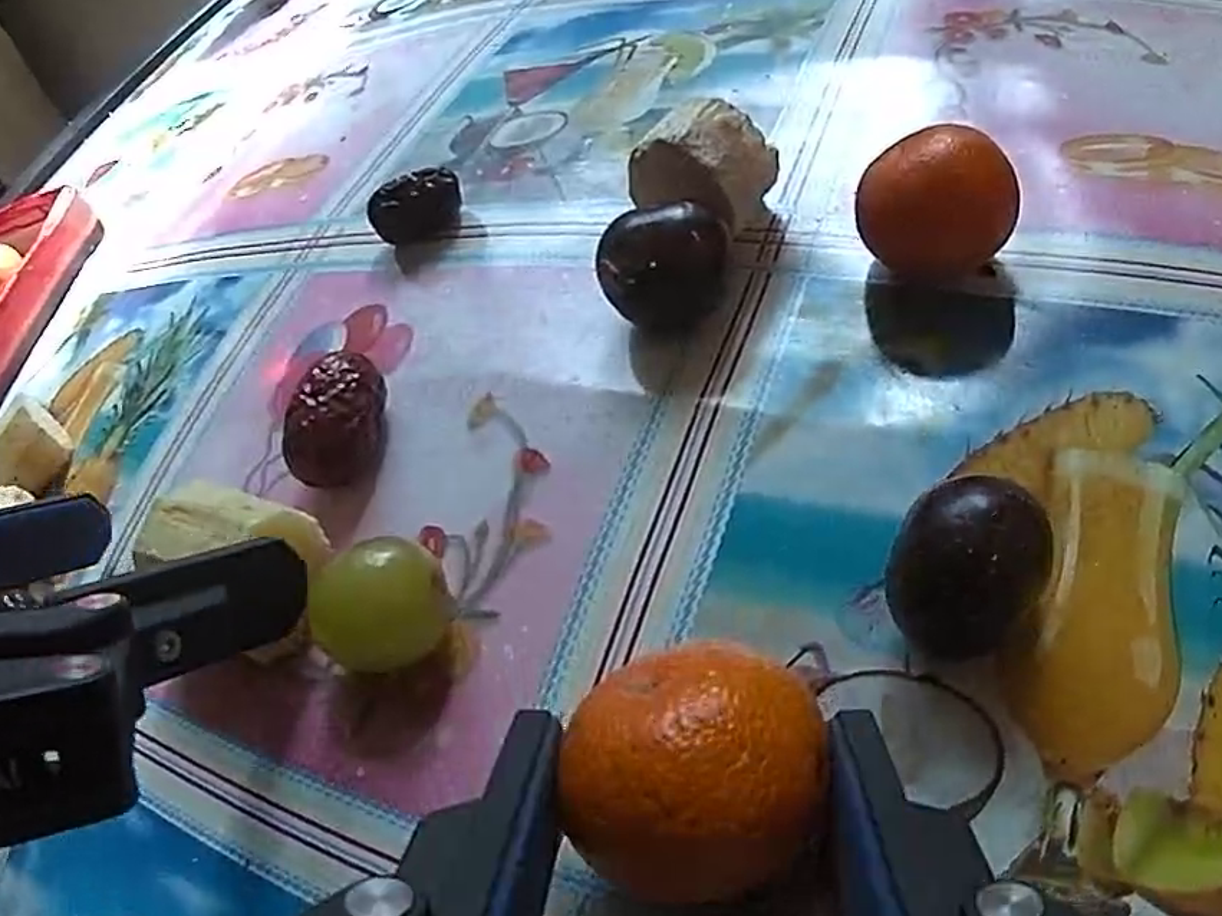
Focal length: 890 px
camera to the table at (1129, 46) distance pls
Use inches. Answer in JSON.
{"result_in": 8.2}
What's the actual width across the orange (inches)? Answer in JSON.
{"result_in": 1.3}
Need depth of the orange from the camera. Use inches. Answer in JSON.
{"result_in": 4.0}
